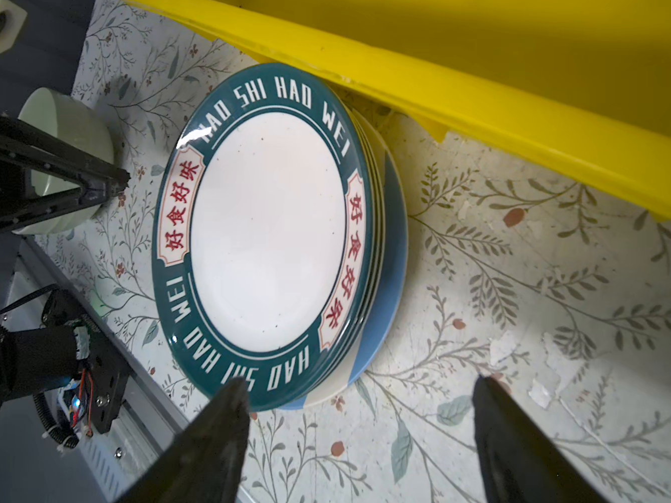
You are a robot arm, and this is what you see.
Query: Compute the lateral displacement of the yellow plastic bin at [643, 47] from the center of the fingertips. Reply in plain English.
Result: The left/right displacement of the yellow plastic bin at [643, 47] relative to the tool tip is 5.0 in right.
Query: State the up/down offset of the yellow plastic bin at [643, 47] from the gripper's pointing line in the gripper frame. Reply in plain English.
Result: The up/down offset of the yellow plastic bin at [643, 47] from the tool axis, in the gripper's own frame, is 3.1 in up.
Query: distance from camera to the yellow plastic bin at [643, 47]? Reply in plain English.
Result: The yellow plastic bin at [643, 47] sits 5.9 in from the camera.
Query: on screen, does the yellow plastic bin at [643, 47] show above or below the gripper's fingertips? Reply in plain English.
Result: The yellow plastic bin at [643, 47] appears above the gripper's fingertips in the 2D image.
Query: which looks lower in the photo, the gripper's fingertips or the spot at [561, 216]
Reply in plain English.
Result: The gripper's fingertips are lower in the photo.
